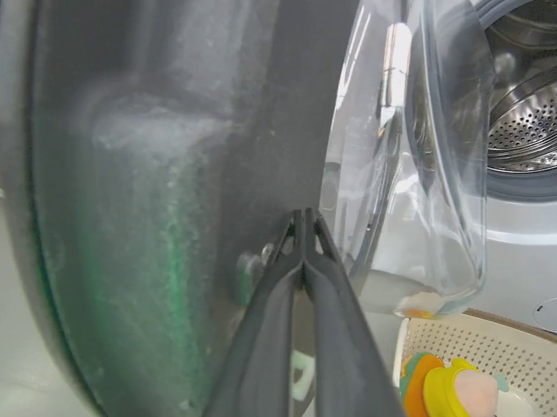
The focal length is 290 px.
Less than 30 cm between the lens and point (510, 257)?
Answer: Nope.
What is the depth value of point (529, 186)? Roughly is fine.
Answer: 42 cm.
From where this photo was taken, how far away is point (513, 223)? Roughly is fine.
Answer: 46 cm.
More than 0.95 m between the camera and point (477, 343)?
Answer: Nope.
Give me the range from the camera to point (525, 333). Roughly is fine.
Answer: 42 cm.
